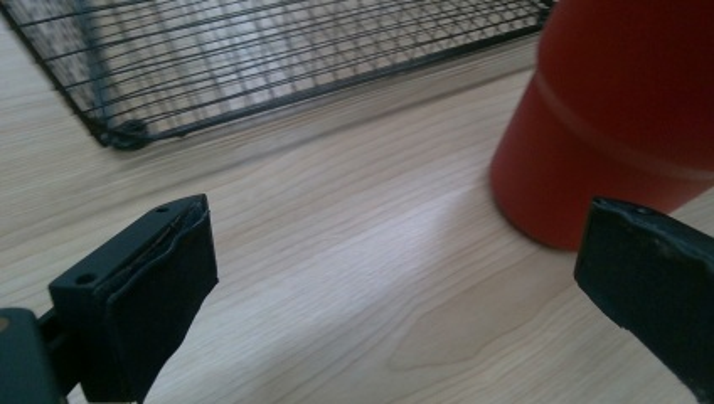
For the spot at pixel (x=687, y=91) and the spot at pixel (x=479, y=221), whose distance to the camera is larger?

the spot at pixel (x=479, y=221)

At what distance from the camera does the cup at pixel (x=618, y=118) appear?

104mm

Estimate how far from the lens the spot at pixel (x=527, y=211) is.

156mm

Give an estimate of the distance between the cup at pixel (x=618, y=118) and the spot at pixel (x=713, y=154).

25mm

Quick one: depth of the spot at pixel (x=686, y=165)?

104mm

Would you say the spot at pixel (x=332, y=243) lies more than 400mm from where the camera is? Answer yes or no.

no

